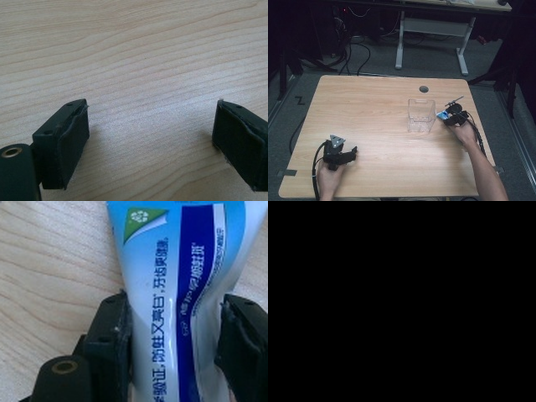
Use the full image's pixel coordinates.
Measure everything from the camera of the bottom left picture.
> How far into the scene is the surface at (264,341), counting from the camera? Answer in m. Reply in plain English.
Along the camera's viewing axis, the surface at (264,341) is 0.069 m out.
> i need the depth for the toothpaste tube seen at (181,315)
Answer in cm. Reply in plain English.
Seen from the camera, the toothpaste tube seen at (181,315) lies at a depth of 9.0 cm.
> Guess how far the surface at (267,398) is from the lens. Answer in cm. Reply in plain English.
From the viewpoint of this photo, the surface at (267,398) is 7.2 cm away.
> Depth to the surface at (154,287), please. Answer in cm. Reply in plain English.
The surface at (154,287) has a depth from the camera of 9.2 cm.
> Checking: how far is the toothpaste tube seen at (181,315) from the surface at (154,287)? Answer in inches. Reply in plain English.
The segment joining the toothpaste tube seen at (181,315) and the surface at (154,287) has a length of 0.5 in.
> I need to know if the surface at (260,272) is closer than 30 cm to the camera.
Yes
